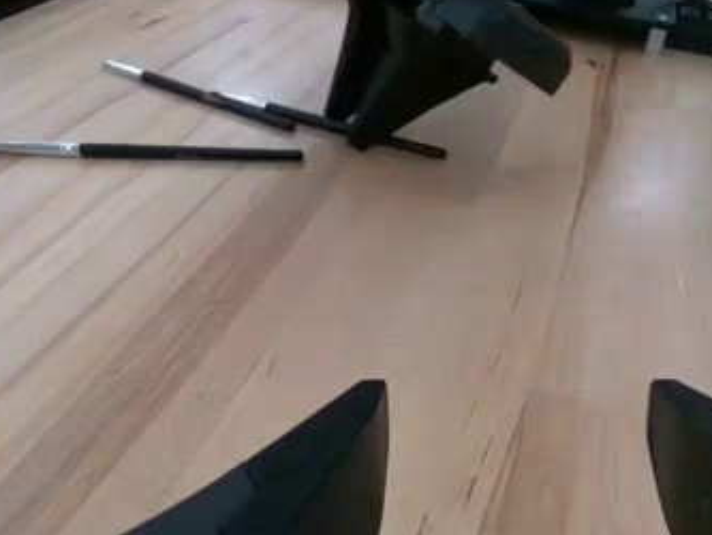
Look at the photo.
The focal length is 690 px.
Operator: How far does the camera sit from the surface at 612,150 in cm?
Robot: 36.6 centimeters
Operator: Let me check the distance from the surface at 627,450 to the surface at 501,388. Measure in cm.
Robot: 4.6 centimeters
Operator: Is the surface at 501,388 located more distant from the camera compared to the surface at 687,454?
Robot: yes
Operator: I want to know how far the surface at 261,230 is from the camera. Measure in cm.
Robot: 30.5 centimeters
